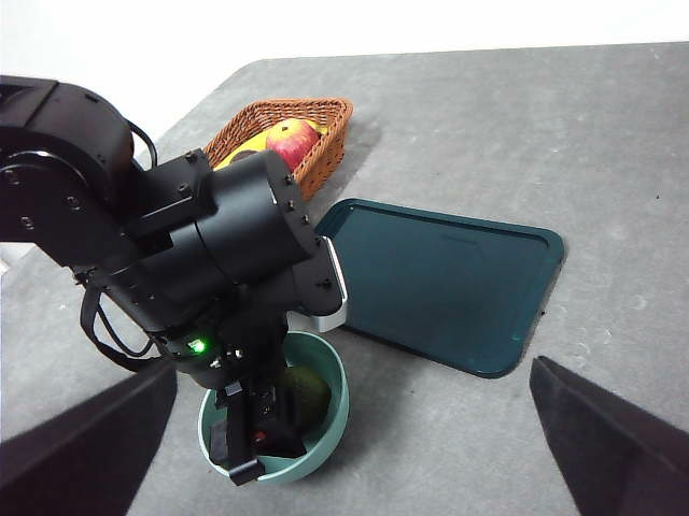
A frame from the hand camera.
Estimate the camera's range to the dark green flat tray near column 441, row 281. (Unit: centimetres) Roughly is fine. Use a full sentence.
The estimated depth of the dark green flat tray near column 441, row 281 from the camera is 46 cm.
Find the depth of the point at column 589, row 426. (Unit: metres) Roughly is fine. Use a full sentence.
From the viewpoint of this photo, the point at column 589, row 426 is 0.10 m away.
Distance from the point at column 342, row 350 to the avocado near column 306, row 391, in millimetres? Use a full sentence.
The segment joining the avocado near column 306, row 391 and the point at column 342, row 350 has a length of 90 mm.
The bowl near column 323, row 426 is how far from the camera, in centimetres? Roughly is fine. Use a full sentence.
Along the camera's viewing axis, the bowl near column 323, row 426 is 38 cm out.
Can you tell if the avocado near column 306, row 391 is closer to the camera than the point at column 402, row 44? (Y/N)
Y
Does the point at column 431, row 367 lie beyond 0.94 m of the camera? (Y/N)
N
